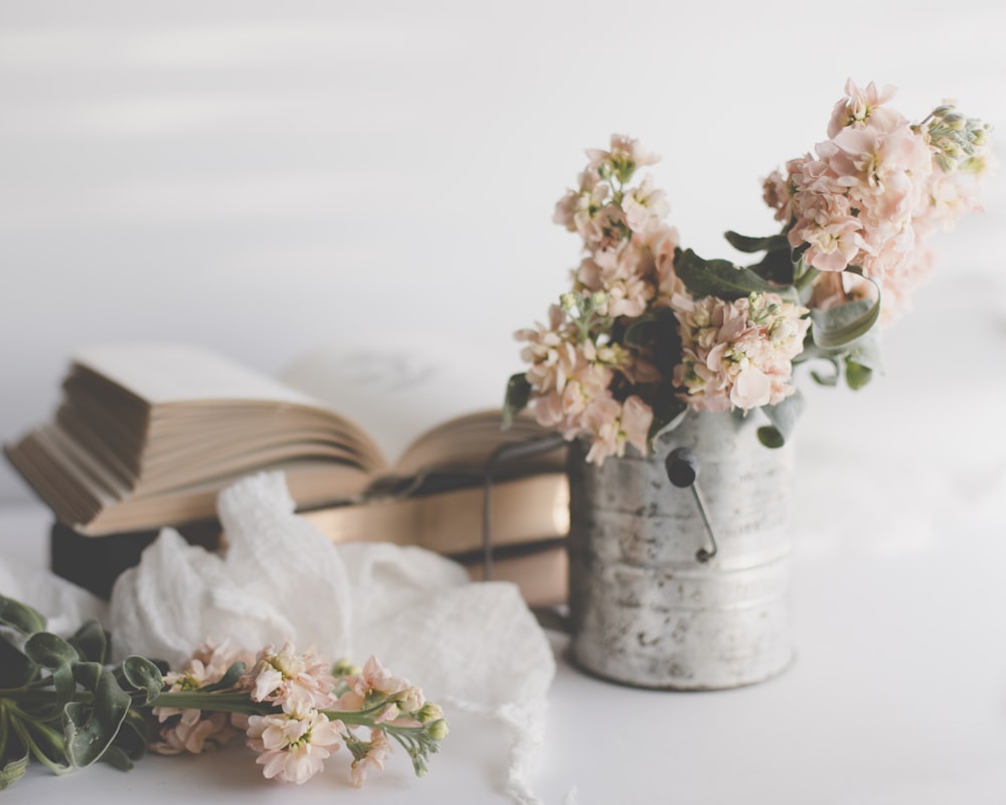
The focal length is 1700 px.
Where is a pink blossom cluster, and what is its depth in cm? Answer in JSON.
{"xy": [604, 301], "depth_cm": 79.9}
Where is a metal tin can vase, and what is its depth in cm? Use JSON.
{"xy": [665, 565], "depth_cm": 84.7}
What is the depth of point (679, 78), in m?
1.23
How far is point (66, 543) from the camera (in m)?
0.93
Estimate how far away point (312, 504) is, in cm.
91.8
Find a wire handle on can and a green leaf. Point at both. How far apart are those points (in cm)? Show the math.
Wire handle on can: pixel (689, 478), depth ≈ 81.3 cm
Green leaf: pixel (723, 279), depth ≈ 78.2 cm
Offset across the image ≈ 9.4 cm
Depth offset = 81.3 − 78.2 = 3.1 cm
Distance = √(offset across the image² + depth offset²) = √(9.4² + 3.1²) = 9.9 cm
